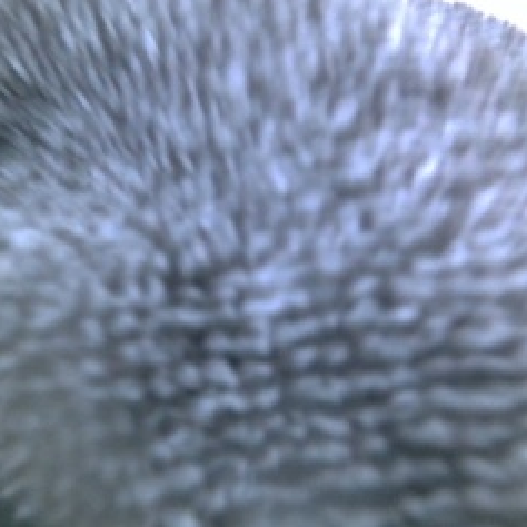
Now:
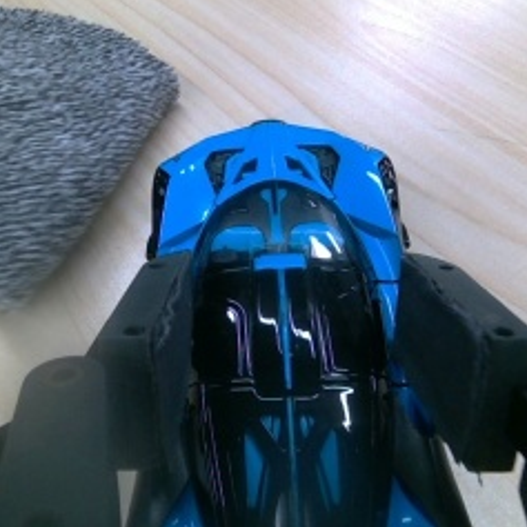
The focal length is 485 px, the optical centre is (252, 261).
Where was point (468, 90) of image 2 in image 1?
out of view
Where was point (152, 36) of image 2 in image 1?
out of view
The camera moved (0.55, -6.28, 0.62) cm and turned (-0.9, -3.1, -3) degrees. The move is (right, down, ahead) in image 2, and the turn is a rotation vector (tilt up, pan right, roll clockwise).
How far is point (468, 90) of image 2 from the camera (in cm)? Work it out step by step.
Match in image 1: out of view, so can't triangulate
Depth by eye ≈ 17.9 cm
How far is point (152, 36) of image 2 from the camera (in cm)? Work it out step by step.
Match in image 1: out of view, so can't triangulate
Depth by eye ≈ 20.1 cm
